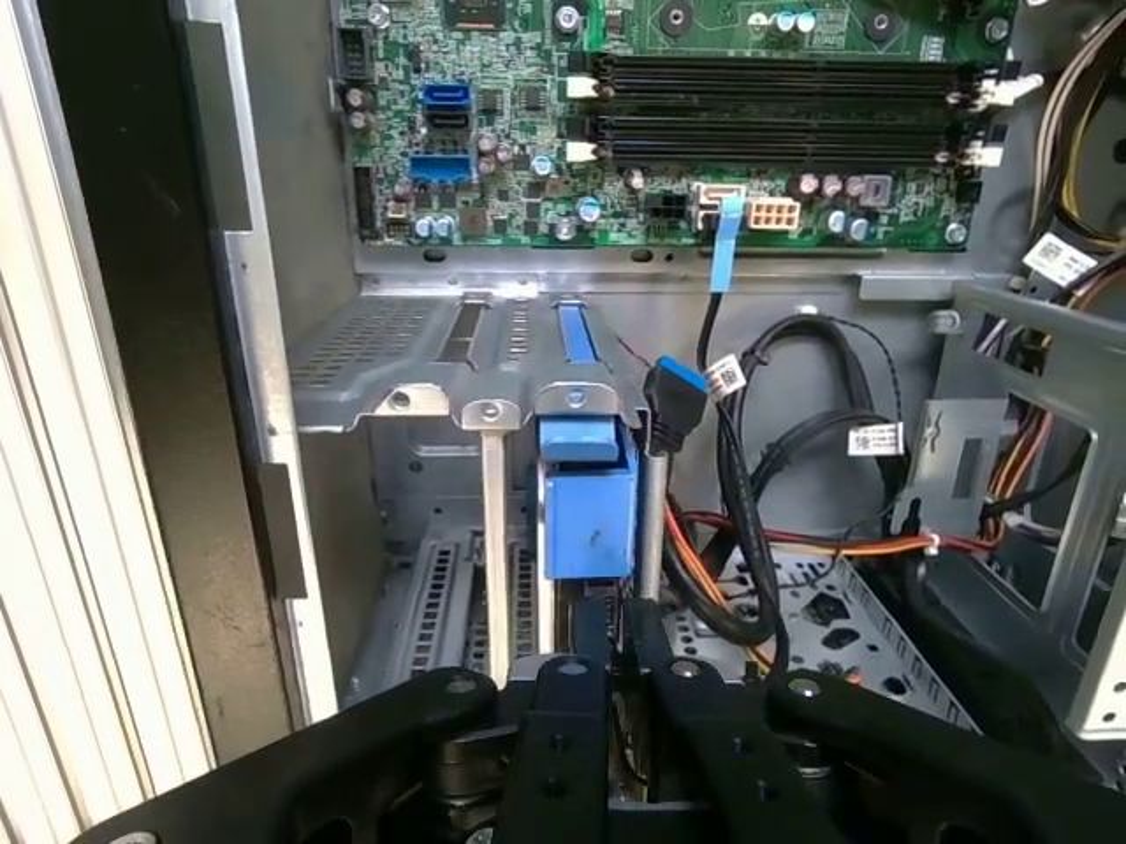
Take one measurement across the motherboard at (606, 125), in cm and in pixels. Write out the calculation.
Actual size ~ 24.0 cm
Endpoints: (345, 125), (998, 125)
Size in the image = 998 - 345 = 653 px
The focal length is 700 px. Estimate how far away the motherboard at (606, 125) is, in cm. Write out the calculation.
Distance from the camera = focal length * actual size / size in the image = 700 * 24.0 / 653 = 25.7 cm
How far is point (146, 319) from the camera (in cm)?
12.2
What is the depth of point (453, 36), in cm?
24.9
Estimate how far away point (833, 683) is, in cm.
10.8
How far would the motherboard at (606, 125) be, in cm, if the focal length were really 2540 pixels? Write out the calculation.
Distance from the camera = focal length * actual size / size in the image = 2540 * 24.0 / 653 = 93.4 cm
